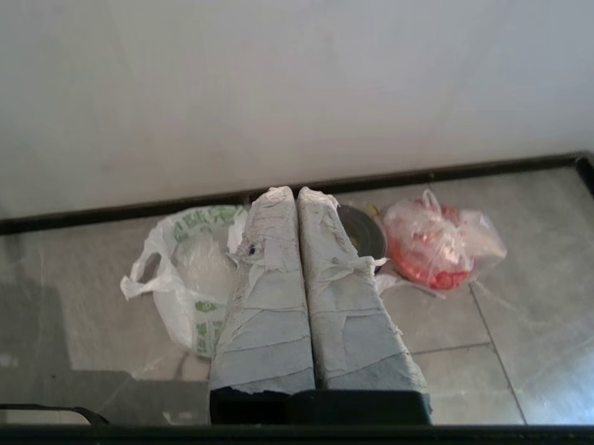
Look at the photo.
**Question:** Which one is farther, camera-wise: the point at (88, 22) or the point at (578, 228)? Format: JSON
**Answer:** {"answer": "point at (578, 228)"}

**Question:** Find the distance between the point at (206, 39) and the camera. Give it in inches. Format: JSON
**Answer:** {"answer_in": 21.2}

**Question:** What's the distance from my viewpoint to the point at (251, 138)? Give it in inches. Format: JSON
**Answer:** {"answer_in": 28.5}

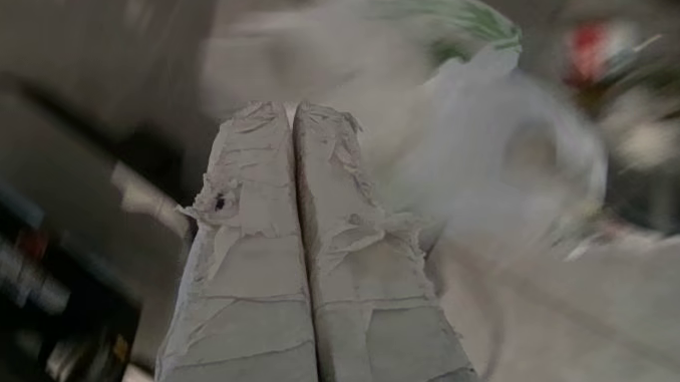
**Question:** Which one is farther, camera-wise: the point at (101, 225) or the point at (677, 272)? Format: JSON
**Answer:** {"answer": "point at (677, 272)"}

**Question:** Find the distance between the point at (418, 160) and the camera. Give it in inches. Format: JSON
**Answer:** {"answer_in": 31.6}

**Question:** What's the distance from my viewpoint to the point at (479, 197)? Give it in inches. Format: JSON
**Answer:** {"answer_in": 32.2}

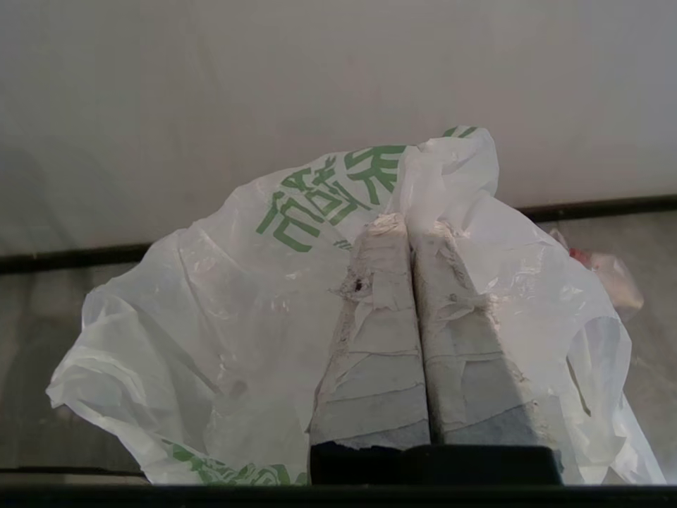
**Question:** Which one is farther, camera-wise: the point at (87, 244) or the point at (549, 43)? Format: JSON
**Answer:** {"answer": "point at (87, 244)"}

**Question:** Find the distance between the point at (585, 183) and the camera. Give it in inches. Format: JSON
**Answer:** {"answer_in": 31.9}

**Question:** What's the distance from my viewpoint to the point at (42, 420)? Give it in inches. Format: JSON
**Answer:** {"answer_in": 29.4}

